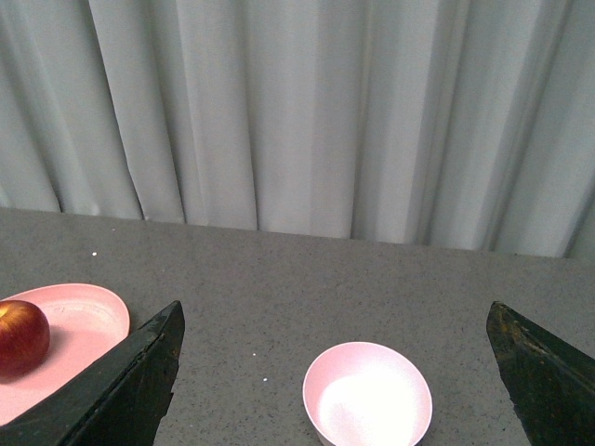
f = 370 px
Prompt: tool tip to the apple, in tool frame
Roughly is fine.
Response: Left: 314 millimeters; down: 225 millimeters; forward: 224 millimeters

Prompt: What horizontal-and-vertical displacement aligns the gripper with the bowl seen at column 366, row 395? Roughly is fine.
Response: Right: 66 millimeters; down: 290 millimeters

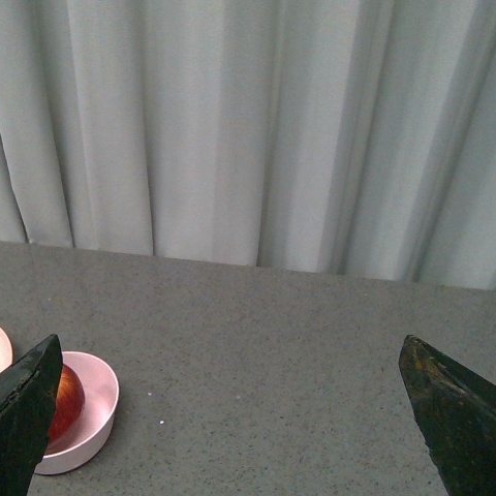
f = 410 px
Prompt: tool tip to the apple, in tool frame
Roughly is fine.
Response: Left: 115 millimeters; down: 227 millimeters; forward: 178 millimeters

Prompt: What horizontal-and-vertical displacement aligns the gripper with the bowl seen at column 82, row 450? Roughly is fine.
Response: Left: 103 millimeters; down: 259 millimeters

